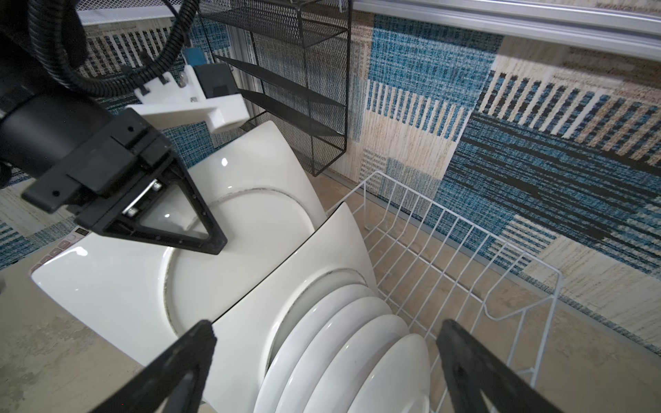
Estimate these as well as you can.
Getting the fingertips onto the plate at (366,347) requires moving 4 centimetres right, 12 centimetres down and 8 centimetres forward.
